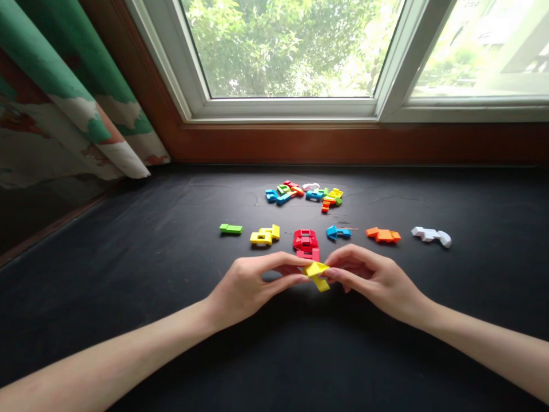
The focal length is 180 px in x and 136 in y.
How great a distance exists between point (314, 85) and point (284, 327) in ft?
16.000

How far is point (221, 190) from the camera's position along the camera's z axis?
45.6 cm

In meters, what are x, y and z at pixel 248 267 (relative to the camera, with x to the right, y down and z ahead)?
(-0.026, 0.084, 0.186)

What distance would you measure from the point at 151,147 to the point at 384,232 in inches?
24.78

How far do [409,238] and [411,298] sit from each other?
0.172 metres

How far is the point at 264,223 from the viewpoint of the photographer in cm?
35.3

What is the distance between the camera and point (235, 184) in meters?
0.473

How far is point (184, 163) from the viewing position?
59.1cm

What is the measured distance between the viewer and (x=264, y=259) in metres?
0.194

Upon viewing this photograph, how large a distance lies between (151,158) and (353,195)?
0.575 meters

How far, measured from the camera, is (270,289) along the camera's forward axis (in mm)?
194

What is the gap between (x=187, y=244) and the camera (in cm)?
32.0

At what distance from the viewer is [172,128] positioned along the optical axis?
0.510 m

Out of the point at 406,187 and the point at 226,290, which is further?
the point at 406,187

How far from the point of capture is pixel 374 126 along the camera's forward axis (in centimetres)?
45.9

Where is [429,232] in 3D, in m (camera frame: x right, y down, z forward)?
(0.271, 0.063, 0.295)

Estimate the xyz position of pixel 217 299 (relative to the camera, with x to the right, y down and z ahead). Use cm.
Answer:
(-5.7, 12.5, 18.4)

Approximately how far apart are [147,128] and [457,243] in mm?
746

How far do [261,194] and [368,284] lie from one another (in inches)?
12.47
